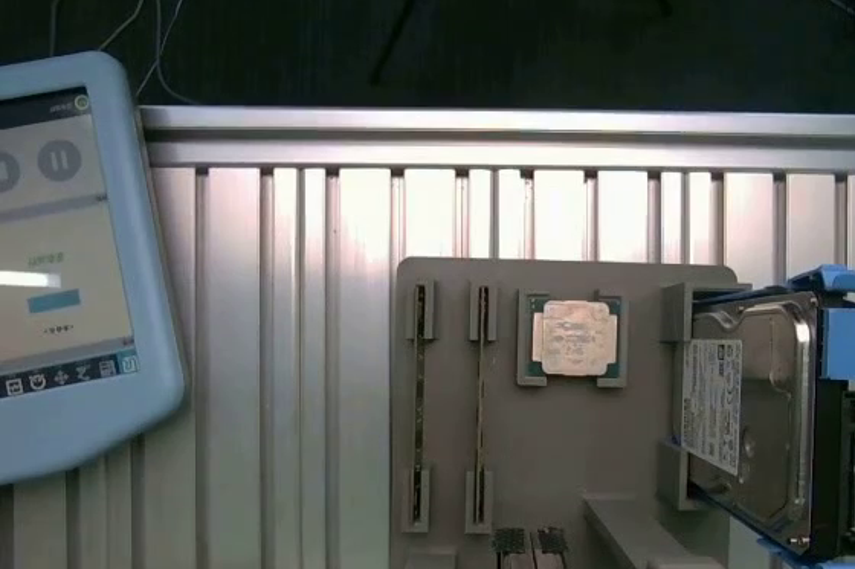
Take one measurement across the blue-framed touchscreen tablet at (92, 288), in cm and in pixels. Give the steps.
Real span ~ 22.4 cm
Endpoints: (92, 52), (92, 456)
Span in the image = 456 - 52 = 404 px
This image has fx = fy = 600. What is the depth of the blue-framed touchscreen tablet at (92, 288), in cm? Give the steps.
Distance = focal length * real span / span in the image = 600 * 22.4 / 404 = 33.3 cm
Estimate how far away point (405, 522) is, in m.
0.34
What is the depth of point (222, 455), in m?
0.36
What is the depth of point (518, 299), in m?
0.36
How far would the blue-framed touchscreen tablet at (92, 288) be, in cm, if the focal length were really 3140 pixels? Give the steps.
Distance = focal length * real span / span in the image = 3140 * 22.4 / 404 = 174.1 cm
